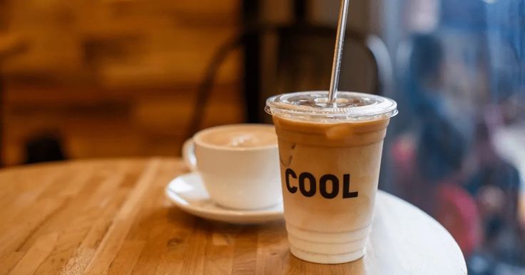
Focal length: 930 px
What gripper opening do I need for the white ceramic mug? Use a full sentence. The true width of the white ceramic mug is 0.100 m.
check: width of the plastic cup < 0.2 m? Yes or no? Yes
Between the white saucer and the plastic cup, which is further from where the shot was taken? Use a full sentence. For the plastic cup versus the white saucer, the deeper object is the white saucer.
Which is bigger, really: the cup rim near (230, 148) or the clear plastic lid? Use a full sentence. Regardless of how they appear in the image, the bigger of the cup rim near (230, 148) and the clear plastic lid is the clear plastic lid.
Roughly how long would you say the plastic cup is? Use a full sentence. The maximum extent of the plastic cup is roughly 0.141 m.
